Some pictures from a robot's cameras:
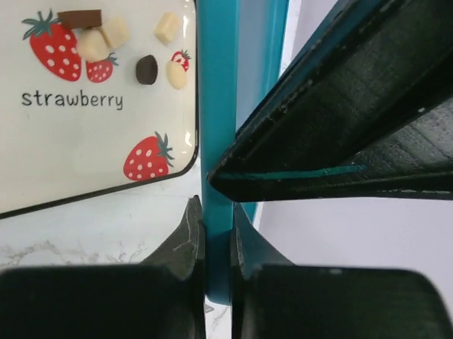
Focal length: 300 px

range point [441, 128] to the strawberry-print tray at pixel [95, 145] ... 33 cm
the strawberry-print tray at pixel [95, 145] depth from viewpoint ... 33 cm
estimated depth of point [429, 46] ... 6 cm
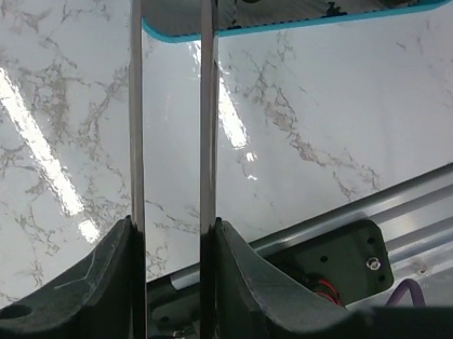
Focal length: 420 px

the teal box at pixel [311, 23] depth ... 24 cm
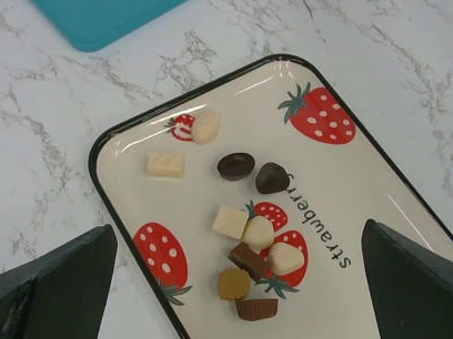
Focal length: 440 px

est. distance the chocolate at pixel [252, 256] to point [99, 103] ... 23 cm
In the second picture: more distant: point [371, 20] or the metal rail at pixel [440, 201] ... the metal rail at pixel [440, 201]
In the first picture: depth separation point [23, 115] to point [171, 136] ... 15 cm
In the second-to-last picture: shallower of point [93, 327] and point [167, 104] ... point [93, 327]
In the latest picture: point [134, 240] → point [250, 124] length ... 17 cm
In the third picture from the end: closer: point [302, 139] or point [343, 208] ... point [302, 139]
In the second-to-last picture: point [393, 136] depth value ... 33 cm
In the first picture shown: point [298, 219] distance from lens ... 67 cm
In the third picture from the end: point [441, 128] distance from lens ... 7 cm
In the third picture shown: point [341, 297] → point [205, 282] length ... 12 cm
